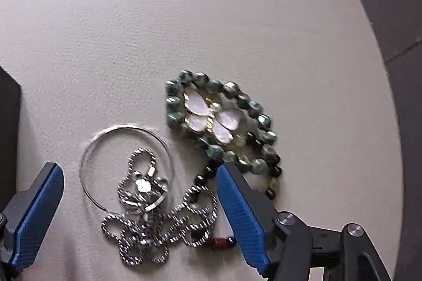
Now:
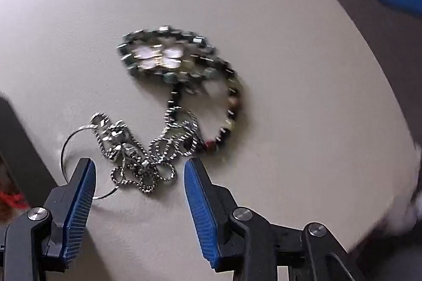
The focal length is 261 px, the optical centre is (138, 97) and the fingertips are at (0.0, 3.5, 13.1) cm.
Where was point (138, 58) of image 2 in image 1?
[188, 108]
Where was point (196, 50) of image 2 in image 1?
[254, 128]
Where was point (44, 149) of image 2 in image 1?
[32, 163]
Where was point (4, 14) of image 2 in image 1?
out of view
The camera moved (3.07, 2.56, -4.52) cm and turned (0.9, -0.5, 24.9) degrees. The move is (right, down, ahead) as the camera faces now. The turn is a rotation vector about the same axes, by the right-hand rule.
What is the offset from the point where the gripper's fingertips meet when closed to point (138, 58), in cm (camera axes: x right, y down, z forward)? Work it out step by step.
In image 1: (188, 108)
Lens distortion: small
With the camera's turn undone = (188, 108) rotated by (-0.9, 0.5, -24.9) degrees = (191, 89)
Parallax in x = 191 - 138 = 53 px
Pixels from centre = 191 - 138 = 53 px
Depth = (focal length · move right - pixels from centre · move ahead) / parallax = (261 · 3.07 - 53 · (-4.52)) / 53 = (801.27 - (-239.56)) / 53 = 1040.83 / 53 = 19.6 cm
Right of the camera = (x - centre x) · depth / focal length = (138 - 138) · 19.6 / 261 = 0.0 cm
Down from the camera = (y - centre y) · depth / focal length = (58 - 97) · 19.6 / 261 = -2.9 cm
Offset = (right, down, depth) - fingertips = (0.0, -2.9, 19.6) - (0.0, 3.5, 13.1) = (0.0, -6.4, 6.5) cm
Is that point where the fingertips would close? no
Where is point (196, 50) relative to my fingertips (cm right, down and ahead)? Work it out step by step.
In image 1: (254, 128)
Lens distortion: too large to triangulate
Depth by eye ≈ 19.1 cm
Right of the camera ≈ 4.4 cm
Down from the camera ≈ -3.5 cm
Offset = (right, down, depth) - fingertips = (4.4, -3.5, 19.1) - (0.0, 3.5, 13.1) = (4.4, -7.0, 6.0) cm
Is that point where the fingertips would close? no
